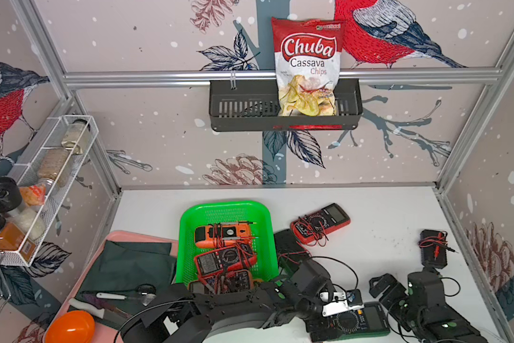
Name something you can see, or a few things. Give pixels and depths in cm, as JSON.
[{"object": "dark green cloth", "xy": [117, 264], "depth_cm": 101.8}]
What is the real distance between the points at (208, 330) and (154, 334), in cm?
8.4
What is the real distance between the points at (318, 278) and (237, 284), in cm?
27.3
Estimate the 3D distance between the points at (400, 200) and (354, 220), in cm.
20.6
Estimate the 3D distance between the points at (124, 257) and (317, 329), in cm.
61.5
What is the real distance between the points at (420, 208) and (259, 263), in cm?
59.4
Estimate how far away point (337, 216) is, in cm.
111.2
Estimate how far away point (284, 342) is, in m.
0.881
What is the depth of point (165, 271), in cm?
99.9
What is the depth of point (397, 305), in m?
0.771
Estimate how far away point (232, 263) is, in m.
0.966
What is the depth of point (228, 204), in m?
1.060
